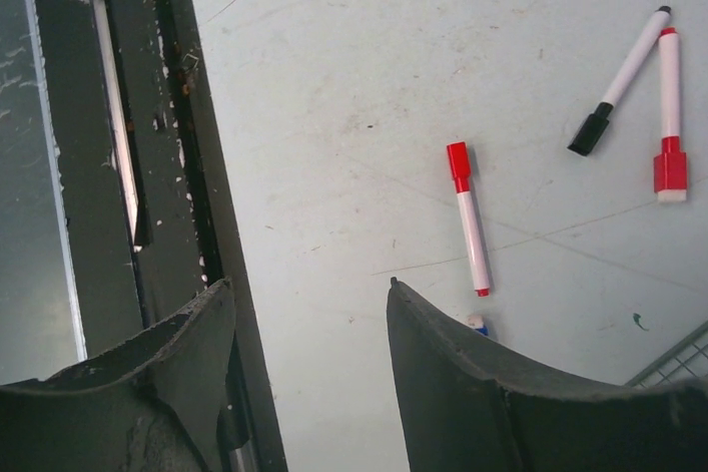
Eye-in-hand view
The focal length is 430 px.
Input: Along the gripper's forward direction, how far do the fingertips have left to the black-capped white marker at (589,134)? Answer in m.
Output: Around 0.145m to go.
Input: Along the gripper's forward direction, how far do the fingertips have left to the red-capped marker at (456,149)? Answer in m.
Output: Around 0.150m to go.
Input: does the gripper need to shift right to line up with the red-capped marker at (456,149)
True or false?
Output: True
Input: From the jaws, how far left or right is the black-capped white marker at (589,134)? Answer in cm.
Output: From here, 17.9cm right.
